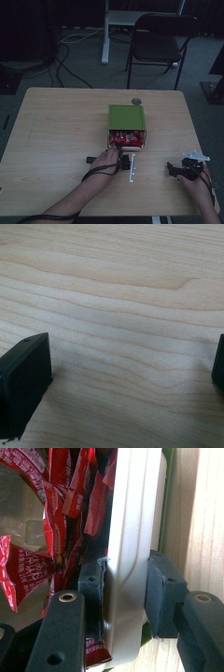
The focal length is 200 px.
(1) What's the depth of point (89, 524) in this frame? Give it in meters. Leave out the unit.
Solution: 0.098
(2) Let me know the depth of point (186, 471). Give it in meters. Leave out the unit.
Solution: 0.134
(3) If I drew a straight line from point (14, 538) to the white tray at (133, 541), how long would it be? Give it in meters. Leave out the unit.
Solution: 0.153
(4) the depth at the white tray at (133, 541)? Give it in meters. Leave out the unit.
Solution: 0.088
